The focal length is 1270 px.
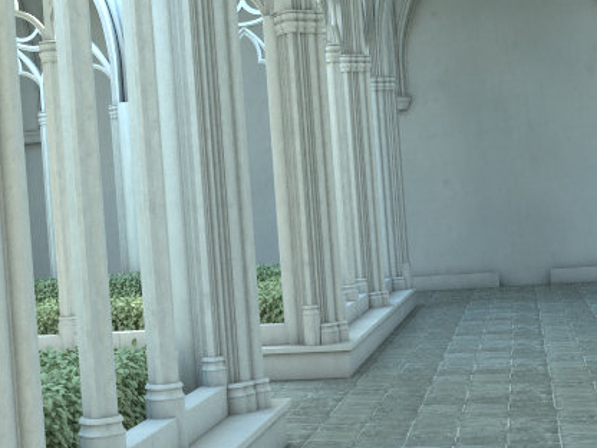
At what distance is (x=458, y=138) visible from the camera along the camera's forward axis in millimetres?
26645

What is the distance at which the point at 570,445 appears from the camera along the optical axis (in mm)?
9491

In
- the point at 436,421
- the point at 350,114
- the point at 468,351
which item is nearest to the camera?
the point at 436,421

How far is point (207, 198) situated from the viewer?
31.4 feet

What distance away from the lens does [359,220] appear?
61.2 feet

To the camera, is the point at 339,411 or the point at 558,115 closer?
the point at 339,411

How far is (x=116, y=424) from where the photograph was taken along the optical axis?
694cm

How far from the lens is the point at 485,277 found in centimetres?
2647

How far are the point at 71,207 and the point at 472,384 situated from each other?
6.87 meters

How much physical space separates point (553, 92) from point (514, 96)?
77 centimetres

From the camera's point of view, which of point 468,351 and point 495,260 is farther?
point 495,260

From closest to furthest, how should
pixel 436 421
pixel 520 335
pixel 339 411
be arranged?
pixel 436 421, pixel 339 411, pixel 520 335

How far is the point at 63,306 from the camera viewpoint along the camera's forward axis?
14854 mm

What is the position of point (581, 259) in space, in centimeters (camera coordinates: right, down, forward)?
(571, 71, 2628)

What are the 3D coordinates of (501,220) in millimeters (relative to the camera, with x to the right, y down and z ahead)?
(4147, -76, 26537)

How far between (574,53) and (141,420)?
63.1ft

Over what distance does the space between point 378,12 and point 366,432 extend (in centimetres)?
1278

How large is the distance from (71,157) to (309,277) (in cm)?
734

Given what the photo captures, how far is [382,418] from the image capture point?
36.6 ft

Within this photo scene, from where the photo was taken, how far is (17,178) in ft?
17.2

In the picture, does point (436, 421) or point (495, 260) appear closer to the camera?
point (436, 421)

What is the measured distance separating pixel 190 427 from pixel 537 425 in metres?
3.26

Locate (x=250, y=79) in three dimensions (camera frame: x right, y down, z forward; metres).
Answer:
(-1.04, -3.10, 27.35)
